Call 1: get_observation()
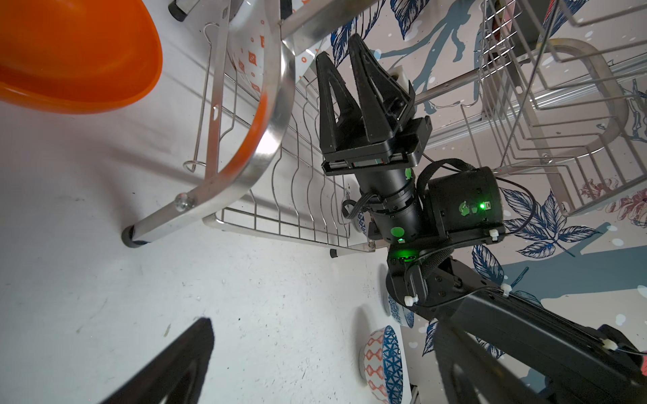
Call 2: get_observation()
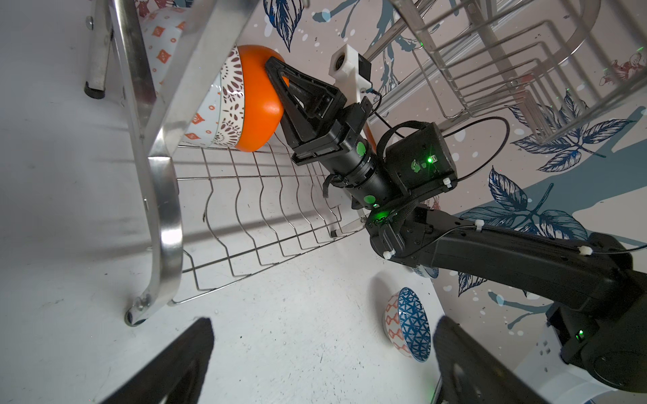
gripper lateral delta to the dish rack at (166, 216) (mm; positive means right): -81
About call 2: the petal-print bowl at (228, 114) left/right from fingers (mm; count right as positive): -87
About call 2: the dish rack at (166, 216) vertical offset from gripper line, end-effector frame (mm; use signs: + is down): -26
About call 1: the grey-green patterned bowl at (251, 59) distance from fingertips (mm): 201
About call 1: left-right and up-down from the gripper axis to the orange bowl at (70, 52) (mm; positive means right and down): [-158, -100]
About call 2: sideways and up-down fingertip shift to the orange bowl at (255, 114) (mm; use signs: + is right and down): [-64, -55]
